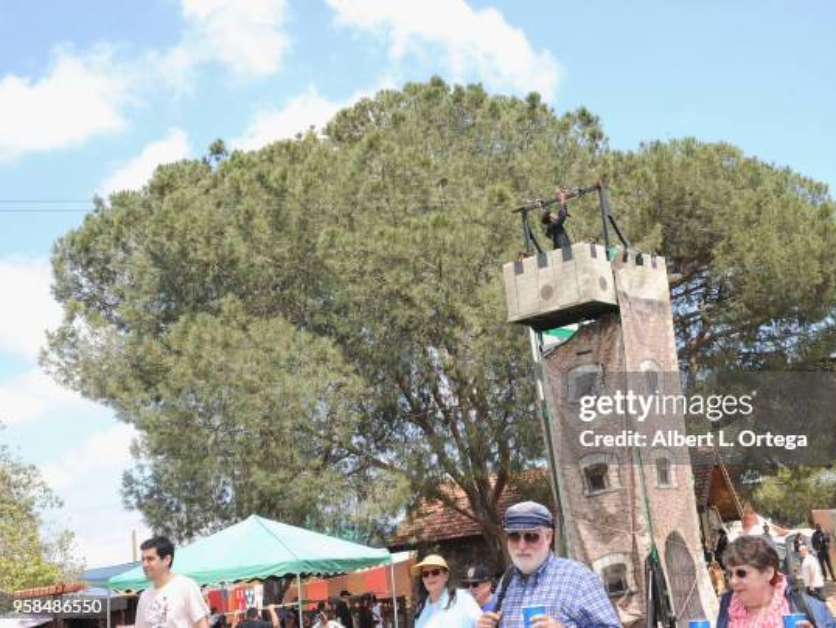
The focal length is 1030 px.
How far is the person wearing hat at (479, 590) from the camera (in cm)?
615.2
